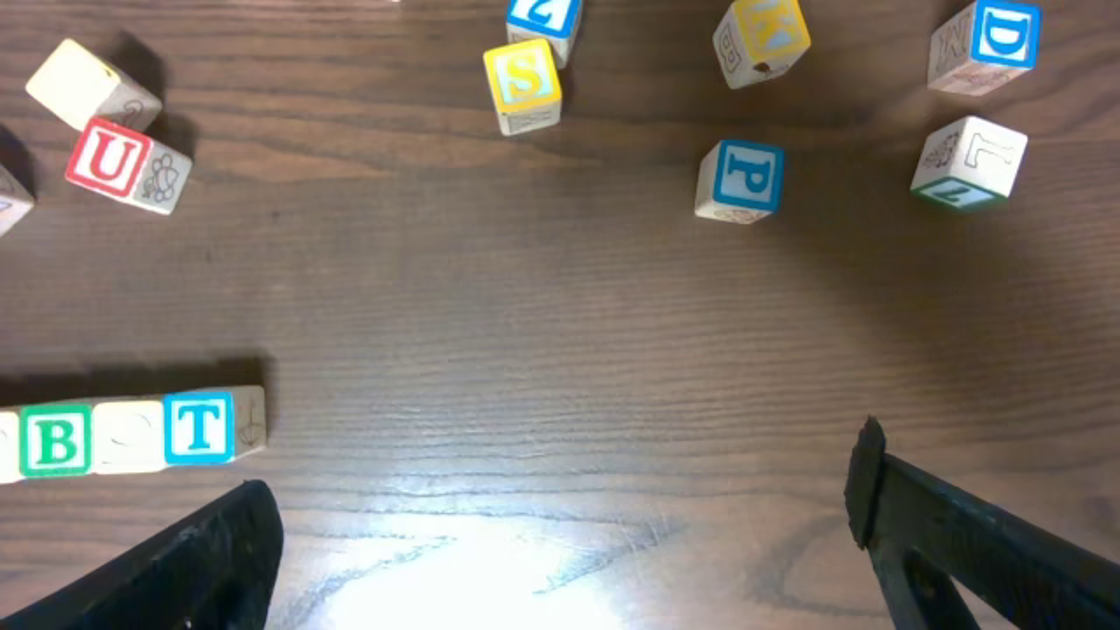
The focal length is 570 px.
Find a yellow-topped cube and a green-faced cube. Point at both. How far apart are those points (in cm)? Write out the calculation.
Yellow-topped cube: pixel (527, 93), depth: about 25.2 cm
Green-faced cube: pixel (973, 151), depth: about 25.7 cm
Offset in the image plane: about 20.5 cm
Depth offset = 25.7 - 25.2 = 0.5 cm
Total distance = sqrt(offset in the image plane^2 + depth offset^2) = sqrt(20.5^2 + 0.5^2) = 20.5 cm
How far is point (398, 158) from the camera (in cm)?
27.9
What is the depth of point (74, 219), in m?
0.273
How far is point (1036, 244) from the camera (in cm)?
28.8
